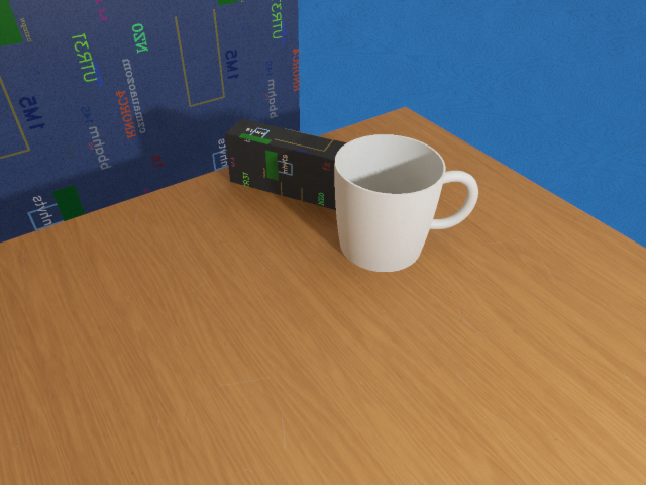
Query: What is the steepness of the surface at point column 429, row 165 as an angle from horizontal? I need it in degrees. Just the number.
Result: 88
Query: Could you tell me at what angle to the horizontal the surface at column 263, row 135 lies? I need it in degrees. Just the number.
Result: 0
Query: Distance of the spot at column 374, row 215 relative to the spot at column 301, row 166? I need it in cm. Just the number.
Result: 13.2
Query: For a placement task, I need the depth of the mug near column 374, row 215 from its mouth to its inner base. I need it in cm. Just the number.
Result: 8.9
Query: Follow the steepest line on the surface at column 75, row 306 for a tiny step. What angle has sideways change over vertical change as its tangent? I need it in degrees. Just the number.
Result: 90
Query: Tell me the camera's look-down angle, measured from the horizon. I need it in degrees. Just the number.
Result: 41
